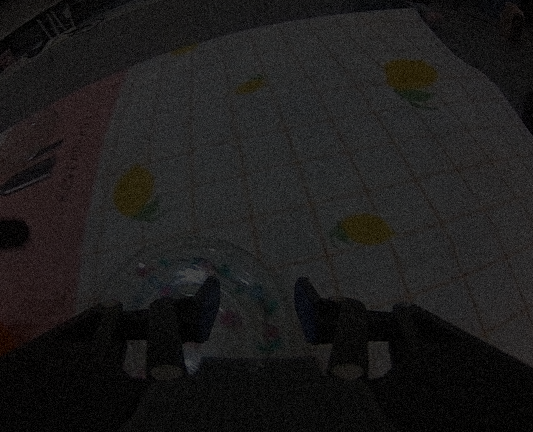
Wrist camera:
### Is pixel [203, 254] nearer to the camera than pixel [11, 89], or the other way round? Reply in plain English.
Pixel [203, 254] is nearer the lens.

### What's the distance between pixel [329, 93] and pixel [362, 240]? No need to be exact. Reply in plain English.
About 19 cm, straight-line.

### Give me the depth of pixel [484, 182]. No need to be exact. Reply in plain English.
It's 24 cm away.

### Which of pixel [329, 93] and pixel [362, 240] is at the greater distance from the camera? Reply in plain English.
It would be pixel [329, 93].

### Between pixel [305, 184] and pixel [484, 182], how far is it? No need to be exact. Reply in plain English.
Around 18 cm.

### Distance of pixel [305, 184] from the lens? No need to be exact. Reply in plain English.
About 27 cm.

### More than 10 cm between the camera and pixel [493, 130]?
yes

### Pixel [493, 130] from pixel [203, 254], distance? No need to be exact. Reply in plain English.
34 cm or so.

